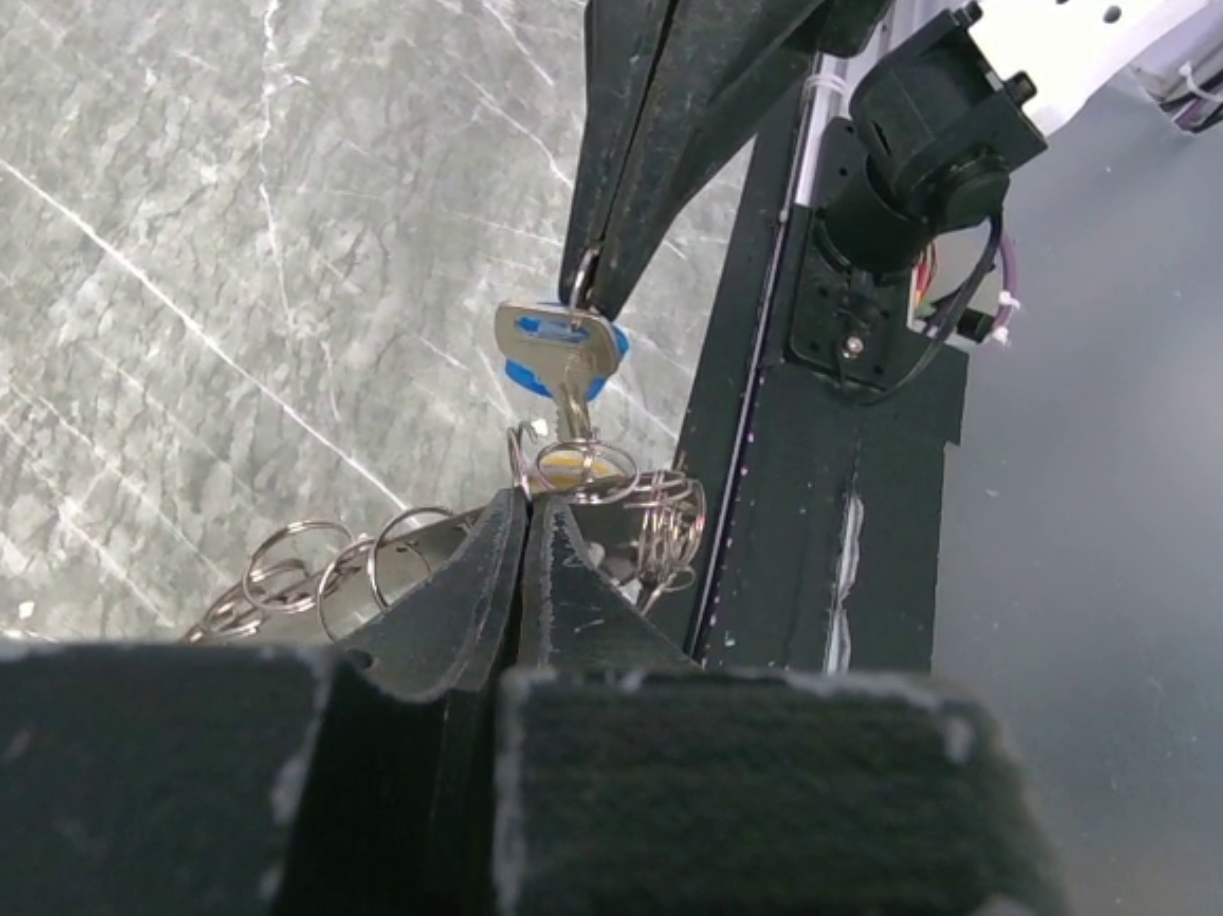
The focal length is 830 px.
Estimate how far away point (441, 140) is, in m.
0.499
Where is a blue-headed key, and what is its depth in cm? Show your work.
Position in the image: (563, 354)
Edge pixels: (497, 342), (602, 386)
Size in pixels = sqrt((602 - 497)^2 + (386 - 342)^2) = 114 px
True size ≈ 2.4 cm
Distance from the camera = focal length * true size / size in pixels = 830 * 2.4 / 114 = 17.5 cm
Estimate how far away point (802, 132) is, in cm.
56.3
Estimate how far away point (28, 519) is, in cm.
36.6
